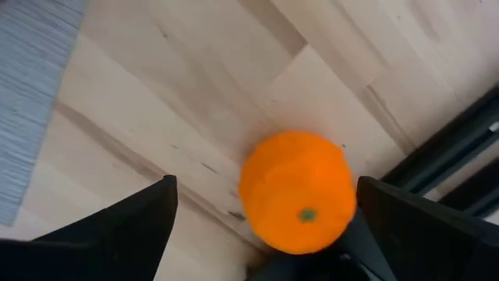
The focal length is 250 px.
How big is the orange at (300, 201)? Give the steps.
Physical size ≈ 7.7 cm
Edge pixels: (275, 135), (319, 249)
Size in pixels = √((319 - 275)² + (249 - 135)²) = 122 px
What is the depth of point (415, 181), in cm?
18.3
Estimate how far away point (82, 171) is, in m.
0.180
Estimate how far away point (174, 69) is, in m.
0.161
